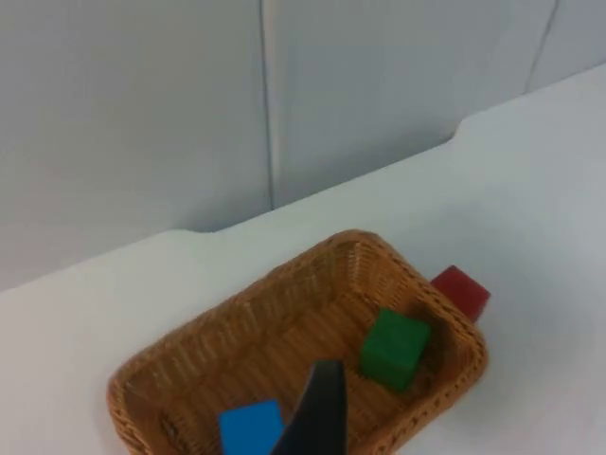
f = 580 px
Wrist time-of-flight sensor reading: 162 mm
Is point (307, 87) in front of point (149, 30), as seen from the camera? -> No
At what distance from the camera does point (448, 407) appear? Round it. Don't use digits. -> Nineteen inches
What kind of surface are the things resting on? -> They are on a plain, white, flat surface.
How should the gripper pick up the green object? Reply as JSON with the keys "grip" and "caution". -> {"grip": "close the jaws on two opposite sides", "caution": "avoid bumping the nearby wall of the container"}
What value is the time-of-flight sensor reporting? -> 162 mm
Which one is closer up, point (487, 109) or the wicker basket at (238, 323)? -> The wicker basket at (238, 323)
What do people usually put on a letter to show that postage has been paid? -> A stamp
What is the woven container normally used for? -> It is normally used for holding, storing or carrying small items.
